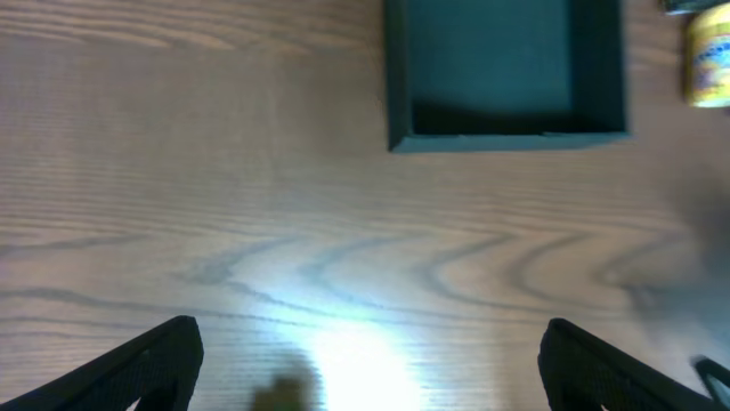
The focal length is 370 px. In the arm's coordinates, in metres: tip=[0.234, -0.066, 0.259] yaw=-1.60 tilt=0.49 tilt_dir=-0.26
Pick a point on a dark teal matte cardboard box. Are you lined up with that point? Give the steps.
Dark teal matte cardboard box: pixel (508, 78)
Spot straight below the gripper: (333, 244)
Offset right in the image ≈ 0.179 m
Offset up in the image ≈ 0.173 m
Image right, in the arm's axes = (cos(yaw), sin(yaw)) = (cos(-1.60), sin(-1.60)) = (-0.029, -1.000)
Image up, in the arm's axes = (-sin(yaw), cos(yaw)) = (1.000, -0.029)
Move = offset right * image right + offset up * image up = 0.179 * (-0.029, -1.000) + 0.173 * (1.000, -0.029) = (0.168, -0.184) m
Goal = tip + move = (0.234, -0.066) + (0.168, -0.184) = (0.402, -0.250) m
Distance to move = sqrt(0.168^2 + (-0.184)^2) = 0.249 m
Lined up (within 0.02 m)? 0.249 >= 0.02, so no
